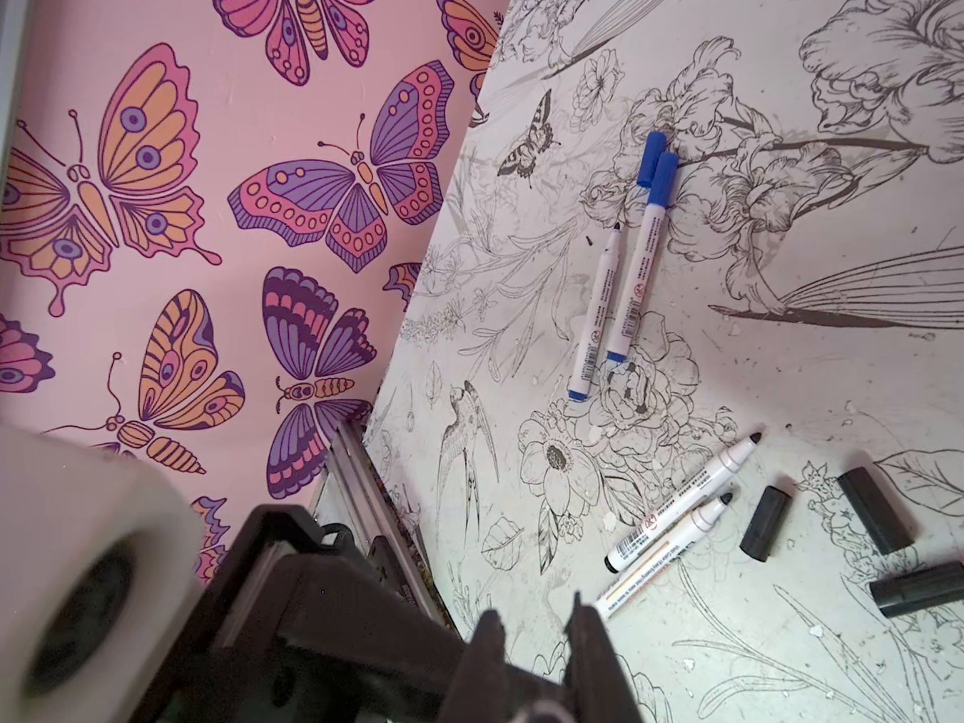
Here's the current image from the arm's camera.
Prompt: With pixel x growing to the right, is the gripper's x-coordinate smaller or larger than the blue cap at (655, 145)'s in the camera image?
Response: smaller

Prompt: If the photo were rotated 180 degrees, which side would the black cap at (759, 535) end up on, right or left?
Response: left

